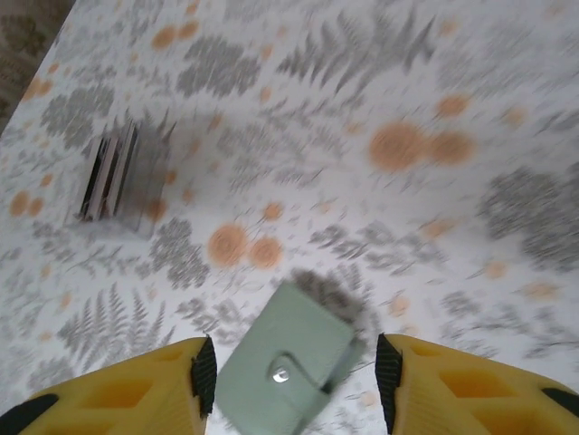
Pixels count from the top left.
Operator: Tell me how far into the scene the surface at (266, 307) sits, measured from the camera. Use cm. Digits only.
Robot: 27.3
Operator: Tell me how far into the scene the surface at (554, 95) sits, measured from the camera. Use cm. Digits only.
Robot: 25.9
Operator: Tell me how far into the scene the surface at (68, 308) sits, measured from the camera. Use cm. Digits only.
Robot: 38.6
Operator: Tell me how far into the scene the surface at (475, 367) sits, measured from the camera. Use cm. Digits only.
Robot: 7.0
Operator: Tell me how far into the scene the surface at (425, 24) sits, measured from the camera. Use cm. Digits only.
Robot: 32.2
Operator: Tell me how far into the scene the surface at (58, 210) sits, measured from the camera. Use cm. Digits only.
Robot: 44.8
